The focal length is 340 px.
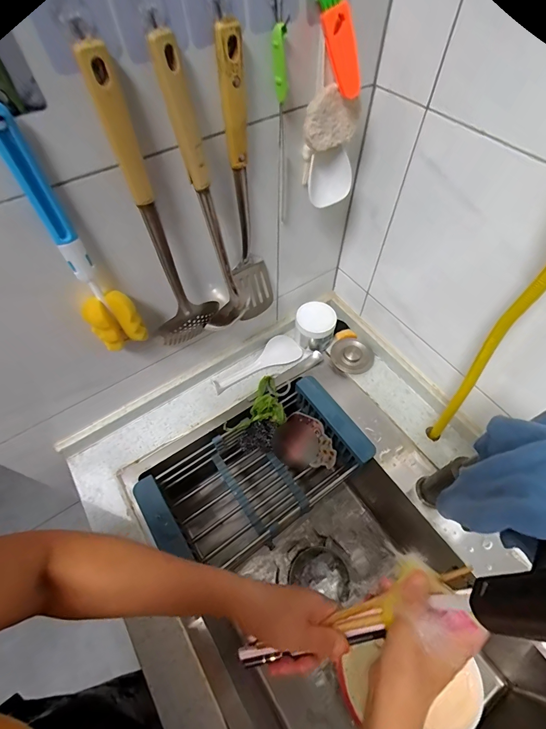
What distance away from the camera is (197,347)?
0.608 meters

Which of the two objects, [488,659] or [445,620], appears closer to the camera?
[445,620]

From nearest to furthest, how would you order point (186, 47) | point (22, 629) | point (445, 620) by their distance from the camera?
1. point (186, 47)
2. point (445, 620)
3. point (22, 629)

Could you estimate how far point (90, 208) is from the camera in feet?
1.339

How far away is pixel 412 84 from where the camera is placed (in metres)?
0.444

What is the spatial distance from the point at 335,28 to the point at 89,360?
18.92 inches

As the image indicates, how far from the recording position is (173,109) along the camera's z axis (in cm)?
29.9

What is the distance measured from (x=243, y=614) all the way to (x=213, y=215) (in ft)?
1.365

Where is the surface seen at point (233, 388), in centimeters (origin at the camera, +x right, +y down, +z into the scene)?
(-7.7, 4.6, 66.3)

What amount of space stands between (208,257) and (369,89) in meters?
0.301

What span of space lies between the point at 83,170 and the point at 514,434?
42.1 cm

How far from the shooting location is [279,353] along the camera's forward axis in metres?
0.691

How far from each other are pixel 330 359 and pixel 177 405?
1.036 feet

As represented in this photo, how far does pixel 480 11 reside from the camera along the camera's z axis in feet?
1.098

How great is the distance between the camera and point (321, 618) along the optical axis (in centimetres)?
34.2

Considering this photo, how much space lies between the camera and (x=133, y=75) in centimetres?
28.0

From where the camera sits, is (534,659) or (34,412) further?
(534,659)

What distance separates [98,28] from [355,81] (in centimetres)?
25.0

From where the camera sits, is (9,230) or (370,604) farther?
(370,604)

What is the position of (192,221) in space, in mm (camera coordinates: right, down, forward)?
(-106, -188, 447)

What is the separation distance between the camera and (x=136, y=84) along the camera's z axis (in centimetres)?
28.3

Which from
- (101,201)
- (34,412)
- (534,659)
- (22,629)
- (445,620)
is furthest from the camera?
(22,629)

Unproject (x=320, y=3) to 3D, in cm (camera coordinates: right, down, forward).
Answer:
(4.6, -34.9, 33.0)
